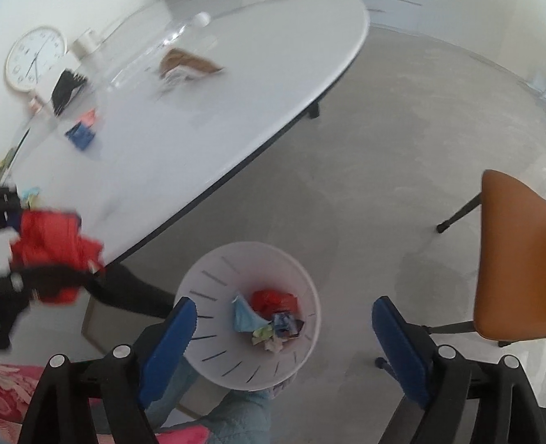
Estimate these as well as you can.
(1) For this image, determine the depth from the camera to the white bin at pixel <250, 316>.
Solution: Close to 0.544 m.
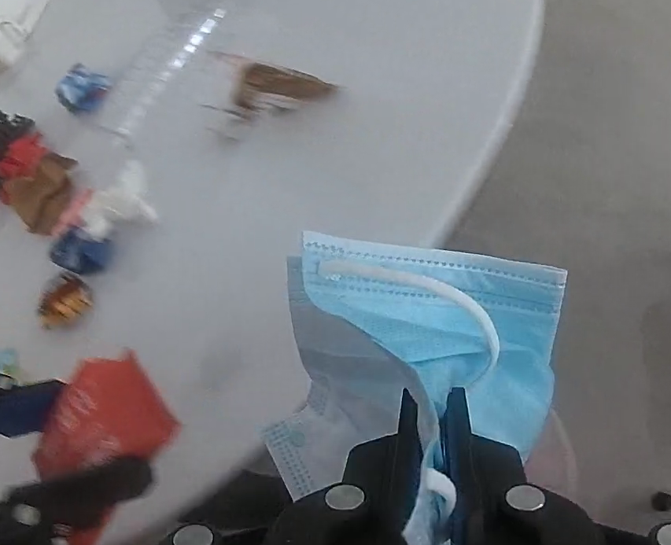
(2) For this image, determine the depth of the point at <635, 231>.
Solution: Close to 0.960 m.
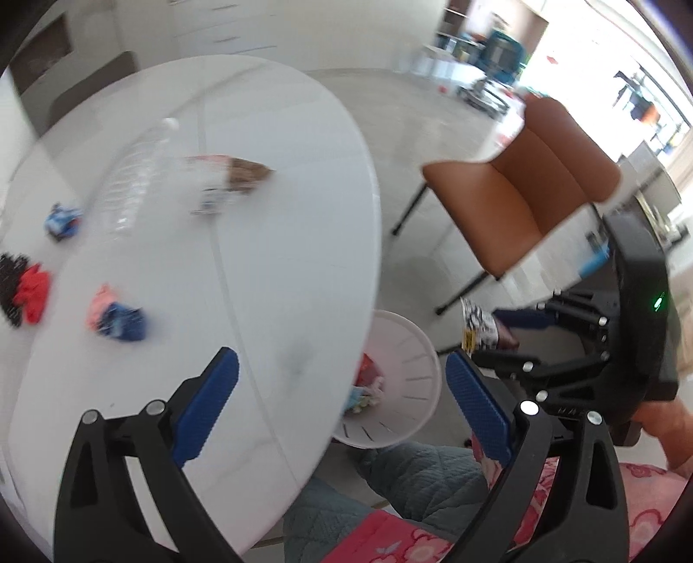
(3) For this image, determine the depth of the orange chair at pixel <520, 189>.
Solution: Close to 0.829 m.
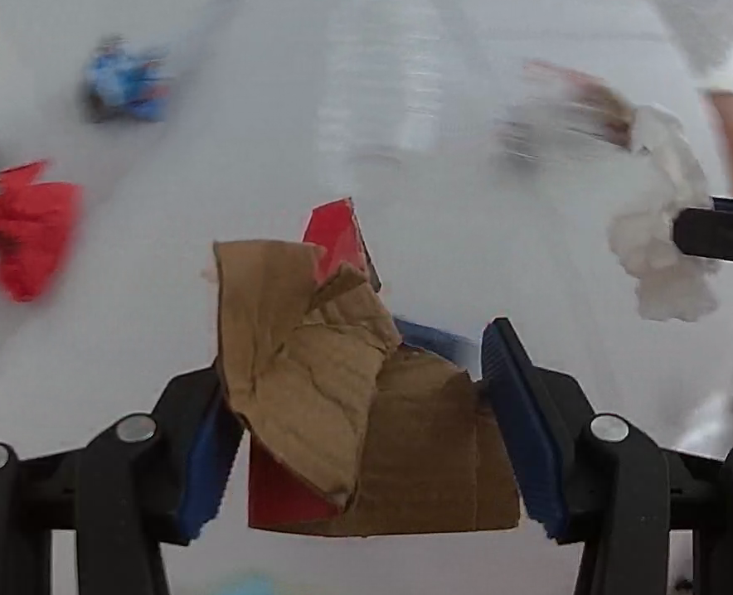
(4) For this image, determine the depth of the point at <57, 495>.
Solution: Close to 0.067 m.
